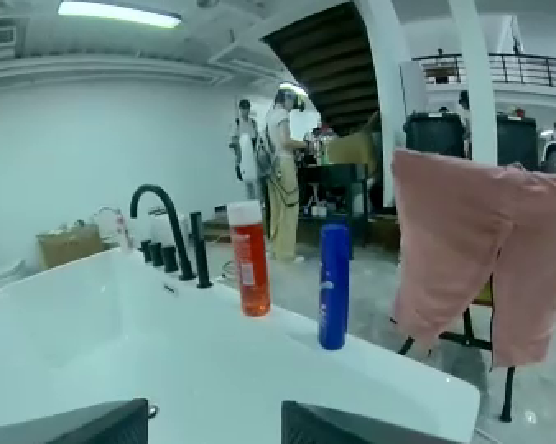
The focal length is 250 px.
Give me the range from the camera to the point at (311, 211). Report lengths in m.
It's 2.689 metres away.

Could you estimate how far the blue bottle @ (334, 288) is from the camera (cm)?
The blue bottle @ (334, 288) sits about 33.9 centimetres away.

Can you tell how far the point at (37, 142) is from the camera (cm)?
About 205.9 centimetres.

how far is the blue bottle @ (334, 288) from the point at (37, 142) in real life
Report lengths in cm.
Estimated: 345.2 centimetres.

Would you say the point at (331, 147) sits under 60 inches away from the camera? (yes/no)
No.

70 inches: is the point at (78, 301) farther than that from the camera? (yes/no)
No.

